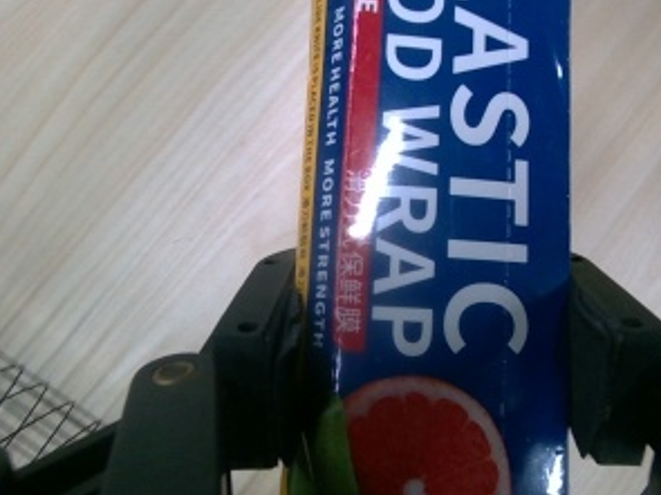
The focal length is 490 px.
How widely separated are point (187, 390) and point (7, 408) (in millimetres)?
241

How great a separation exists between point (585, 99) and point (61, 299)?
291 mm

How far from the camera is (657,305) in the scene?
0.834 ft

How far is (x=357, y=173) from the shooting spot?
0.084 meters

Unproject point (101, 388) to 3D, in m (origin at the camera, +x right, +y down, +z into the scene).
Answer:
(-0.114, 0.071, 0.253)

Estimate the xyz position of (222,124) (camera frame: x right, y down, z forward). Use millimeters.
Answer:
(-53, -62, 250)

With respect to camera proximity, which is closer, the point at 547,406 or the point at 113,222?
the point at 547,406

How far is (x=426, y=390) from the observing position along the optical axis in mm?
78

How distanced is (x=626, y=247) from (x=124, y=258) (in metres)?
0.265

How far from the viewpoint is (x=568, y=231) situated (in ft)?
0.278

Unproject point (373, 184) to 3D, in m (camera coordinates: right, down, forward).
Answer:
(0.008, -0.011, 0.084)

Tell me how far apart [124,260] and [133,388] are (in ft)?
0.652

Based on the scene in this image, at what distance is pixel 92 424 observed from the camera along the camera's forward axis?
0.828 feet

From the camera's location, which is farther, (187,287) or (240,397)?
(187,287)

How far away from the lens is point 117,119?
0.820ft

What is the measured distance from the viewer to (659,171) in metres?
0.253

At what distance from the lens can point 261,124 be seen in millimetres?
251

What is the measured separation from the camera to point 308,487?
0.078 meters

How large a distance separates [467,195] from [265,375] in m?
0.045

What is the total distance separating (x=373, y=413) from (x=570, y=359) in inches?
1.40

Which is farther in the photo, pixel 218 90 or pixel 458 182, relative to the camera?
pixel 218 90
